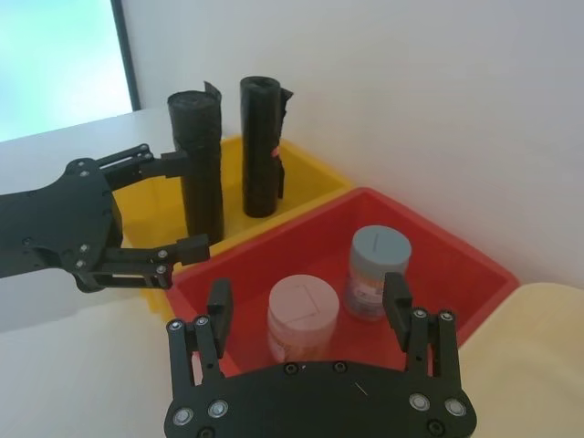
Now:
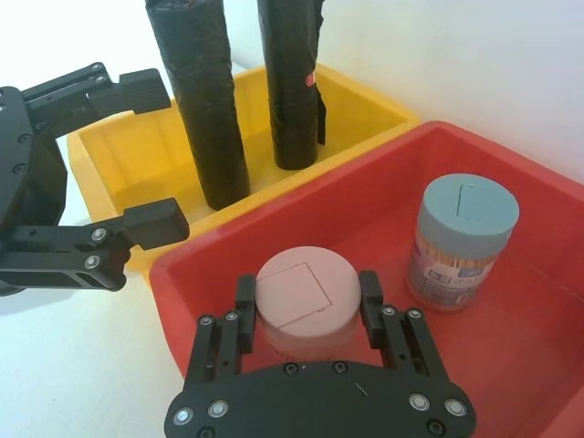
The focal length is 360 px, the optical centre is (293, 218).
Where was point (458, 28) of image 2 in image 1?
[377, 126]
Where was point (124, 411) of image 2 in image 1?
[131, 399]
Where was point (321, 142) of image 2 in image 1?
[280, 197]
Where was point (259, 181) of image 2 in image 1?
[231, 224]
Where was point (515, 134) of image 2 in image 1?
[416, 199]
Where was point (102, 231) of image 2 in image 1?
[164, 252]
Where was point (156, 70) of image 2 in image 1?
[184, 152]
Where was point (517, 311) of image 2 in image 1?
hidden
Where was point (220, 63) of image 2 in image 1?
[215, 142]
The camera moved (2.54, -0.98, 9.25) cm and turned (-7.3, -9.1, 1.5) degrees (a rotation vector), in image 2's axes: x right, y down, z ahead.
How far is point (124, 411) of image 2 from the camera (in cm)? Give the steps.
Same point in image 1: (131, 399)
Lens distortion: small
Without the rotation = (131, 399) rotated by (7.3, 9.1, -1.5) degrees = (206, 340)
Shift in x = 206 - 124 = 82 px
Pixels from centre = 206 - 293 = -87 px
Depth = (focal length * move right - pixels from centre * move ahead) / shift = (360 * 2.54 - (-87) * 9.25) / 82 = (914.4 - (-804.75)) / 82 = 1719.15 / 82 = 21.0 cm
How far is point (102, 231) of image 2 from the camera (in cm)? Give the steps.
Same point in image 1: (164, 252)
Lens distortion: small
Without the rotation = (164, 252) rotated by (7.3, 9.1, -1.5) degrees = (226, 208)
Shift in x = 226 - 102 = 124 px
Pixels from centre = 226 - 293 = -67 px
Depth = (focal length * move right - pixels from centre * move ahead) / shift = (360 * 2.54 - (-67) * 9.25) / 124 = (914.4 - (-619.75)) / 124 = 1534.15 / 124 = 12.4 cm
